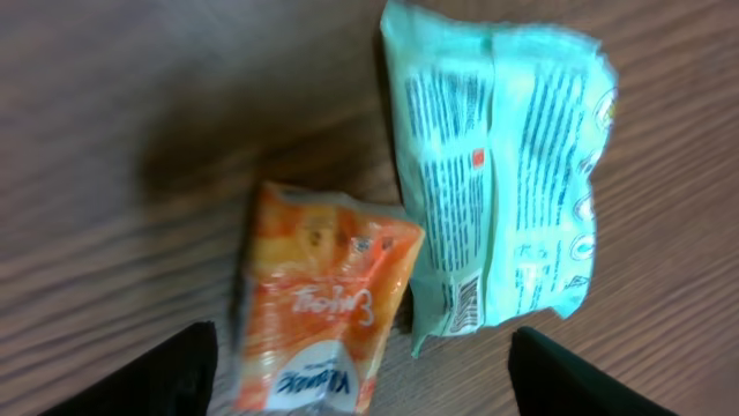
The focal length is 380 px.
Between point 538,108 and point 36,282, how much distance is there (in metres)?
0.172

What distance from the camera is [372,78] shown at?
0.427 ft

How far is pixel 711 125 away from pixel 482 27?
0.454ft

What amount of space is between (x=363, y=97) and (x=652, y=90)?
135mm

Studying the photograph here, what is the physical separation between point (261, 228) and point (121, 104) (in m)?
0.056

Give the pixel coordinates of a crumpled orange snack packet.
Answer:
[325, 305]

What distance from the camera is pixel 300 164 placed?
5.17 inches

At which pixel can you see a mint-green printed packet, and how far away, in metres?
(497, 173), 0.130 metres

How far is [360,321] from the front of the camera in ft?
0.414

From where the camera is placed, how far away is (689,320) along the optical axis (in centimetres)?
22.1

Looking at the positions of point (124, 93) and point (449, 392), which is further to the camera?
point (449, 392)

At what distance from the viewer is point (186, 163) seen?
12.1 centimetres

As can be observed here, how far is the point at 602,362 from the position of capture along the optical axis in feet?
0.686

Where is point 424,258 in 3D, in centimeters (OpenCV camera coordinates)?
(2.1, 1.9, 13.8)

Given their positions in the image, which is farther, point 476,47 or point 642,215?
point 642,215

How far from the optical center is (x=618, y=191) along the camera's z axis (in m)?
0.177

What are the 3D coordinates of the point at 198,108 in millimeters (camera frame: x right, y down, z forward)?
(-53, -31, 117)

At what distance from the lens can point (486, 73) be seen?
0.118m

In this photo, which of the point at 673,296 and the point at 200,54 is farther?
the point at 673,296
